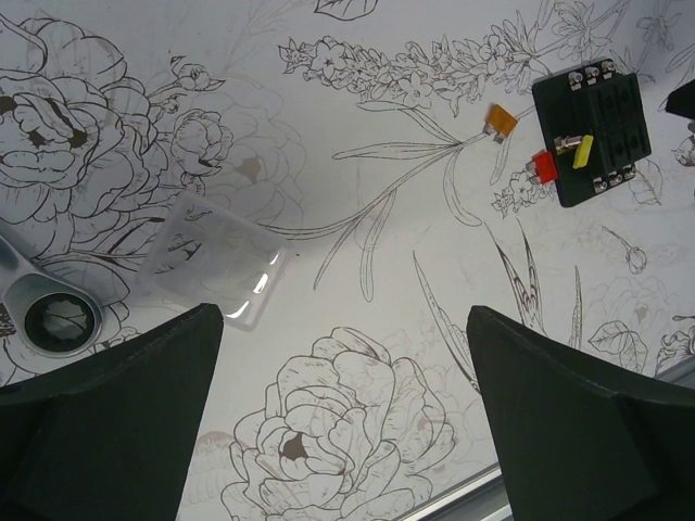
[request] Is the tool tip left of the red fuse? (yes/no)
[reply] Yes
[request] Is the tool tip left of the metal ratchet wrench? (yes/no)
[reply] No
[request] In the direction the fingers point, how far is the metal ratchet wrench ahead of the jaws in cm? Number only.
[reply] 2.3
